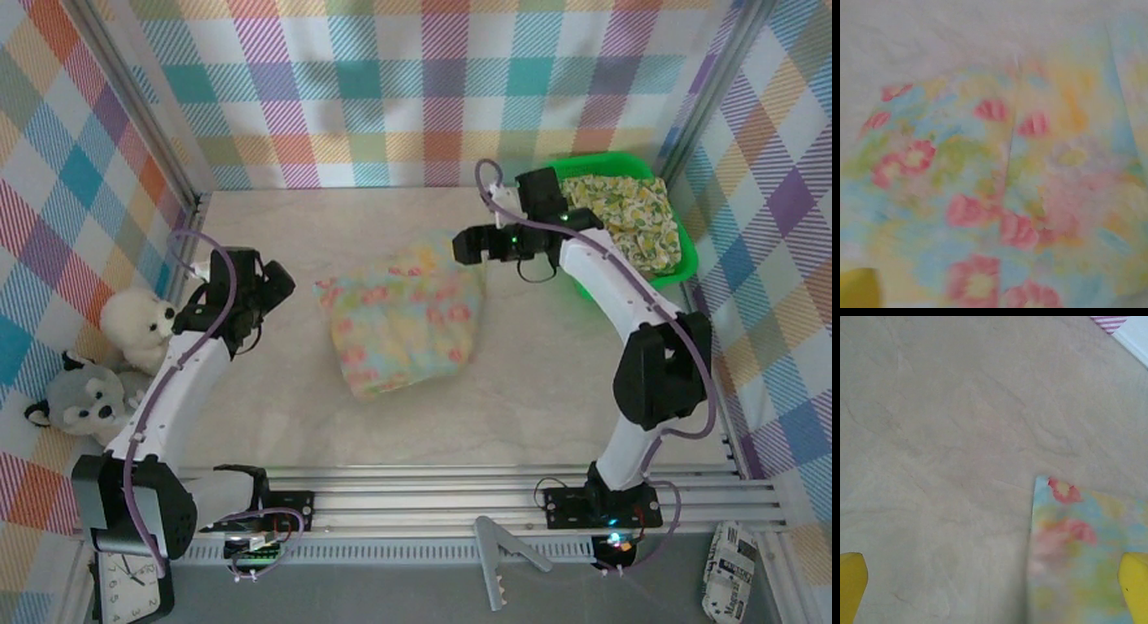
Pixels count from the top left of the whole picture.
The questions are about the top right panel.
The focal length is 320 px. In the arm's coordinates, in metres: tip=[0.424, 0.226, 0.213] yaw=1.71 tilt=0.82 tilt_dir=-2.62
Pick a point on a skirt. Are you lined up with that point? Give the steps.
Skirt: pixel (1026, 203)
Going straight down, the gripper lands at: (1107, 267)
Error right in the image ≈ -0.069 m
Error up in the image ≈ 0.058 m
Image right, in the arm's axes = (cos(yaw), sin(yaw)) = (cos(1.71), sin(1.71)) = (-0.139, 0.990)
Image up, in the arm's axes = (-sin(yaw), cos(yaw)) = (-0.990, -0.139)
Move = error right · image right + error up · image up = -0.069 · (-0.139, 0.990) + 0.058 · (-0.990, -0.139) = (-0.048, -0.076) m
Goal = tip + move = (0.424, 0.226) + (-0.048, -0.076) = (0.376, 0.150) m
Length of the move = √((-0.048)² + (-0.076)²) = 0.090 m
Lined up (within 0.02 m)? 0.090 ≥ 0.02, so no
